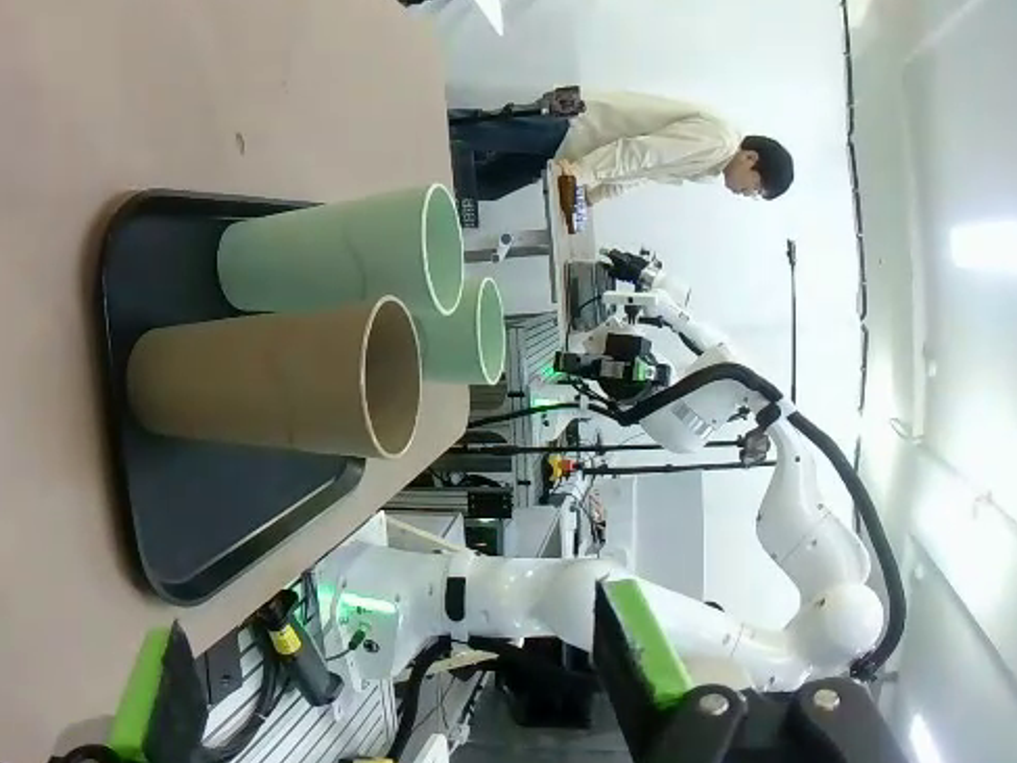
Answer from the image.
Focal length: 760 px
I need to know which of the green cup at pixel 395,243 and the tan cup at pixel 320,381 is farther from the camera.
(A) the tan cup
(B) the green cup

B

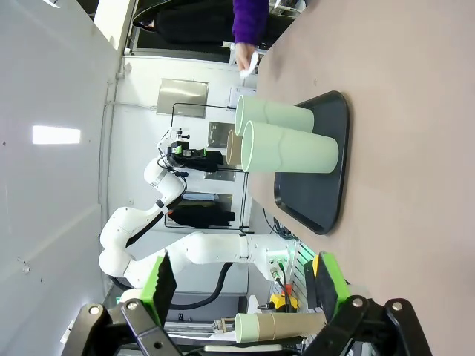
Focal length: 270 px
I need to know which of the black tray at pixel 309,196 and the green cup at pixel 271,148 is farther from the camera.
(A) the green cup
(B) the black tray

B

